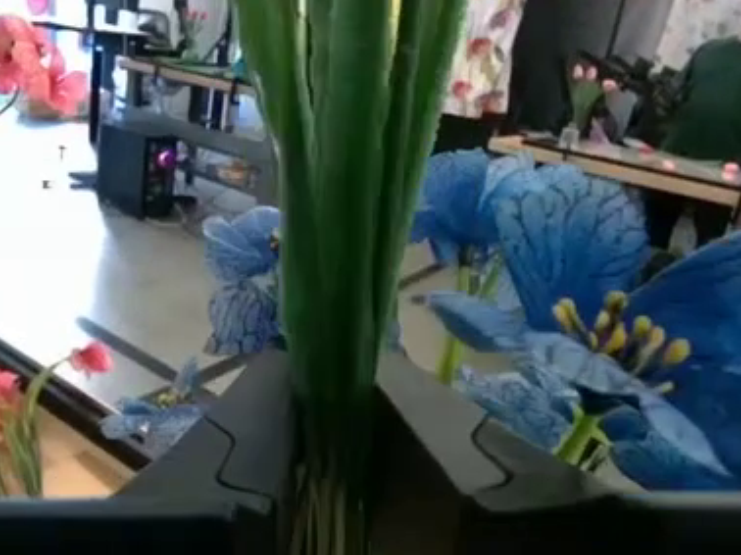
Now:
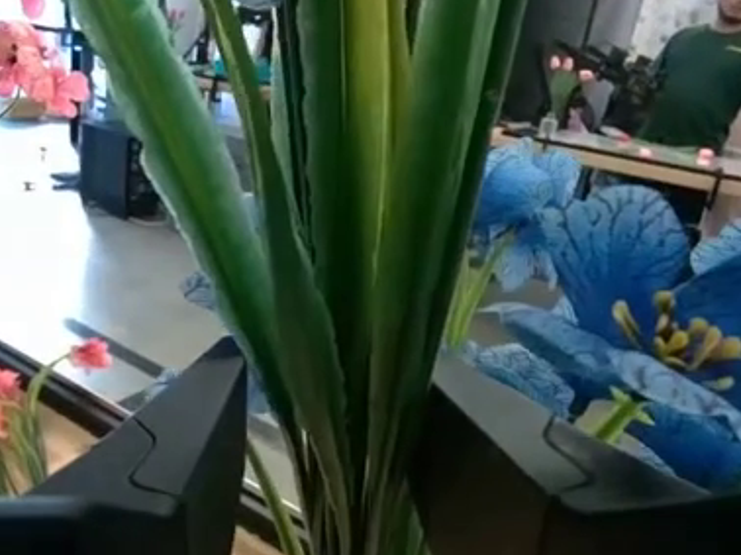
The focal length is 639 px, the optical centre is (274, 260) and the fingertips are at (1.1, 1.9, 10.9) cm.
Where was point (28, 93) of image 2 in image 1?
[25, 90]
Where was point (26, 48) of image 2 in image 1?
[22, 44]
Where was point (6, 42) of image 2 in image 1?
[5, 38]
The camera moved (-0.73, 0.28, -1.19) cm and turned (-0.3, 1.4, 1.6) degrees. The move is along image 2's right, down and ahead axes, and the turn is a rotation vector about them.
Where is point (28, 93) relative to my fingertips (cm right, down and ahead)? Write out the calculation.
Same point in image 1: (25, 90)
Lens distortion: small
With the camera's turn undone = (25, 90) rotated by (0.3, -1.4, -1.6) degrees = (2, 92)
Shift in x = 2 − 28 = -26 px
Pixels from centre = 2 − 274 = -272 px
Depth = (focal length × move right − pixels from centre × move ahead) ÷ shift = (639 × (-0.73) − (-272) × (-1.19)) ÷ (-26) = (-466.47 − 323.68) ÷ (-26) = -790.15 ÷ (-26) = 30.4 cm
Right of the camera = (x − centre x) × depth ÷ focal length = (28 − 274) × 30.4 ÷ 639 = -11.7 cm
Down from the camera = (y − centre y) × depth ÷ focal length = (93 − 260) × 30.4 ÷ 639 = -7.9 cm
Offset = (right, down, depth) − fingertips = (-11.7, -7.9, 30.4) − (1.1, 1.9, 10.9) = (-12.8, -9.8, 19.5) cm
If I closed now, would that point be between the fingertips? no
